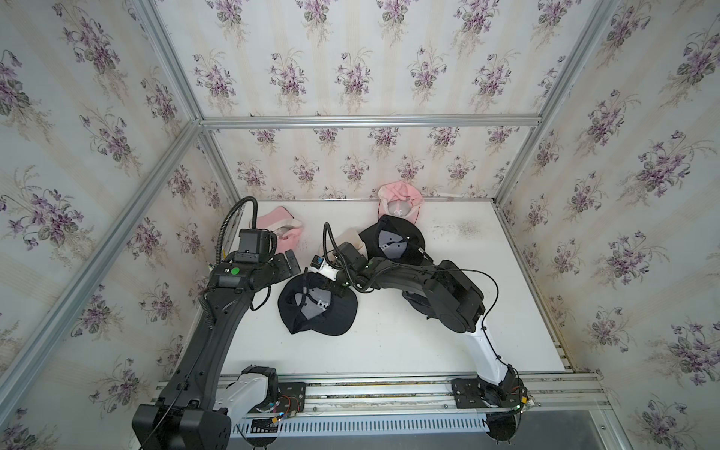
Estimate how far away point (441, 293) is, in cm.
54.5
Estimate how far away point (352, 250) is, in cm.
77.7
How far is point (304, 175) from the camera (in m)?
1.184
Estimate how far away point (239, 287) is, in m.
0.490
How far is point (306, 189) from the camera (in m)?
1.228
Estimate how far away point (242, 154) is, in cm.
110.5
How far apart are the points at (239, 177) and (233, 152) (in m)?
0.128
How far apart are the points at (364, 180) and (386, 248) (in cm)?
33.7
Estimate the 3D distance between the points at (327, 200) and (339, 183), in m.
0.106
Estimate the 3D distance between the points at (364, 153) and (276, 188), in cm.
42.7
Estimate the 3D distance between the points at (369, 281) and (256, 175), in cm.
75.7
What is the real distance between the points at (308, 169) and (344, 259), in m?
0.554
